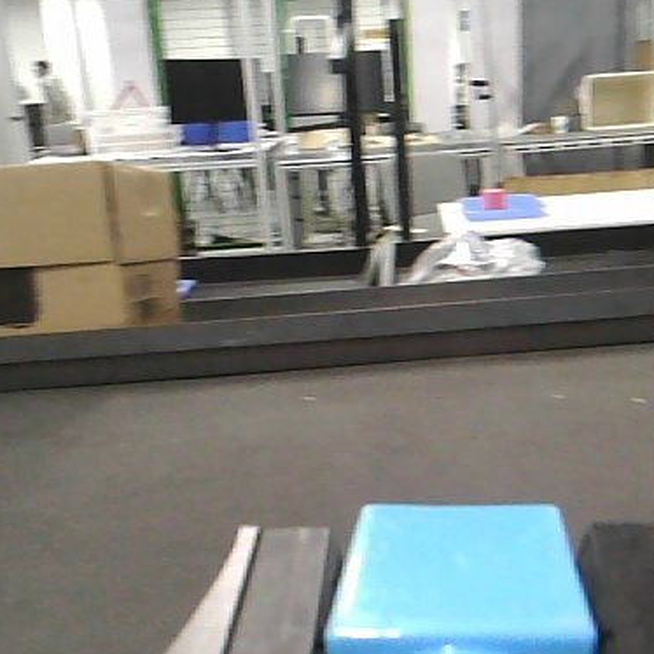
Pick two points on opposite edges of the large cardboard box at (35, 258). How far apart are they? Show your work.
Real size ≈ 20.2 cm
Edge pixels: (30, 166), (40, 330)
Size in pixels = √((40 − 30)² + (330 − 166)²) = 164 px
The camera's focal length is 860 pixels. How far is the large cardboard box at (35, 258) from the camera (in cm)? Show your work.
Distance = focal length × real size ÷ size in pixels = 860 × 20.2 ÷ 164 = 105.9 cm
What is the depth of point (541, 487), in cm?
80.5
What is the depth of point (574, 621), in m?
0.091
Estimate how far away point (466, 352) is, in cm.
112.7
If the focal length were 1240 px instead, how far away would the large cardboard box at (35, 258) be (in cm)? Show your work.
Distance = focal length × real size ÷ size in pixels = 1240 × 20.2 ÷ 164 = 152.7 cm
